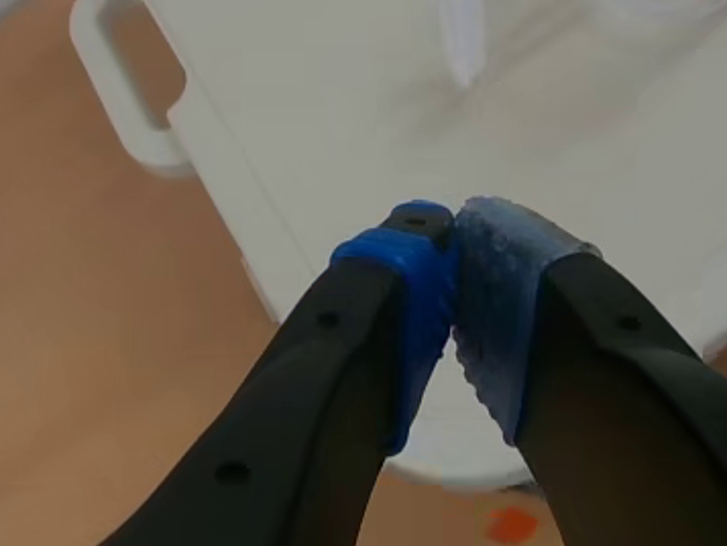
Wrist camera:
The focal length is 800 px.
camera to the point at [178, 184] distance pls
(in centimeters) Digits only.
63.3
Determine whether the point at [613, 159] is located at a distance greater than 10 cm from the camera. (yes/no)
yes
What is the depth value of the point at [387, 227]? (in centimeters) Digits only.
12.1
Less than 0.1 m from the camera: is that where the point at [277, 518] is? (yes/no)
yes
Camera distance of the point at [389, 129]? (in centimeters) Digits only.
32.4
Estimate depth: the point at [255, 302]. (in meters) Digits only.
0.574
